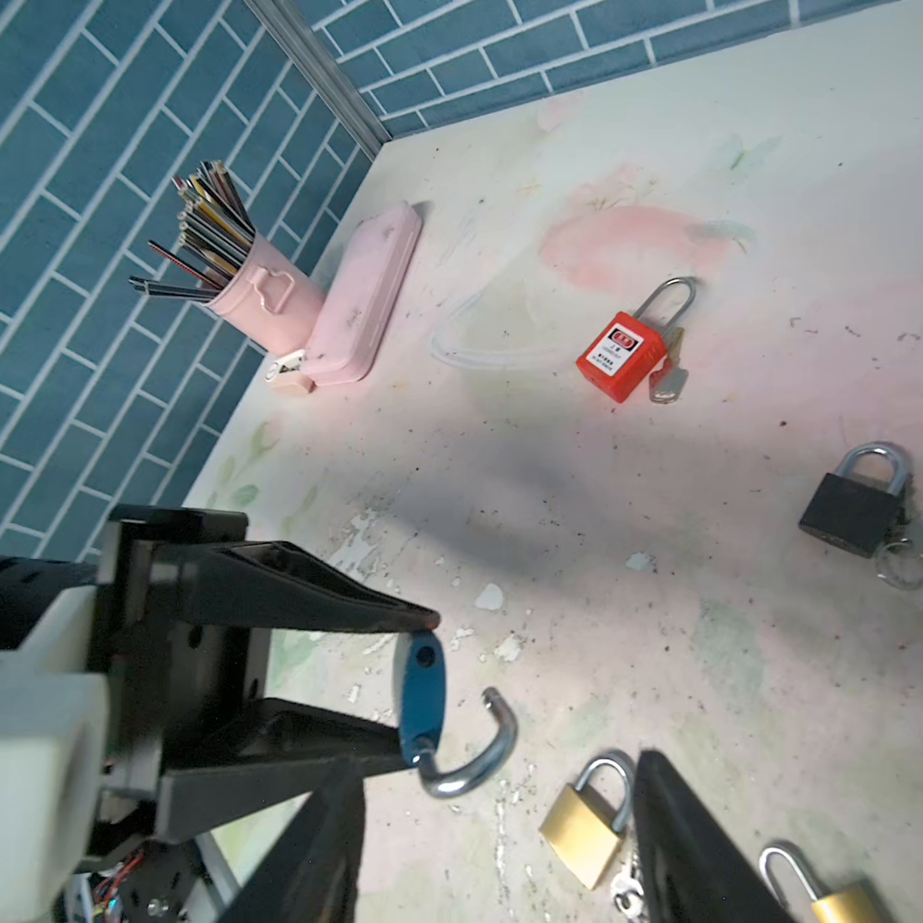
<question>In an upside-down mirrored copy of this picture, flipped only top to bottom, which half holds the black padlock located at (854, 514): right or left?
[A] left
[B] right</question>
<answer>[B] right</answer>
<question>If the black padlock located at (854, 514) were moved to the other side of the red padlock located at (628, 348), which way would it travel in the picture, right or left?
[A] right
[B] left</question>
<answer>[B] left</answer>
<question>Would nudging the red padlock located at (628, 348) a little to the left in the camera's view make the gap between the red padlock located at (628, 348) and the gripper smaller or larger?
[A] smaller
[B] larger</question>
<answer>[A] smaller</answer>
